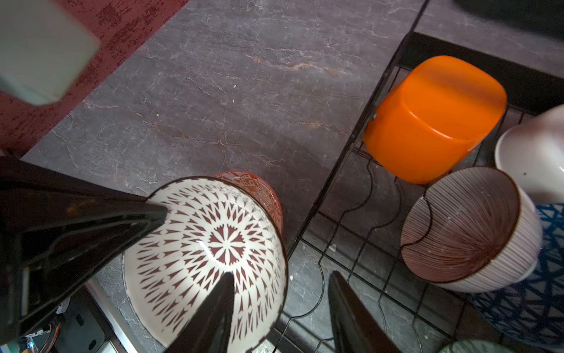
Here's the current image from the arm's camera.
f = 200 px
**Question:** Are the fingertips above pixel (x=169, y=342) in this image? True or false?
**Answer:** True.

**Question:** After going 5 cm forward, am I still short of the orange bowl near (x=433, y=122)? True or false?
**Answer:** True

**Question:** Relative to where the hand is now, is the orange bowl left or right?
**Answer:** I'd say right.

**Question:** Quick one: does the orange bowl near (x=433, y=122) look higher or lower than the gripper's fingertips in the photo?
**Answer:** In the photo, the orange bowl near (x=433, y=122) appears higher than the gripper's fingertips.

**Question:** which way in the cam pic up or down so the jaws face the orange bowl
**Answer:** Up, toward the orange bowl.

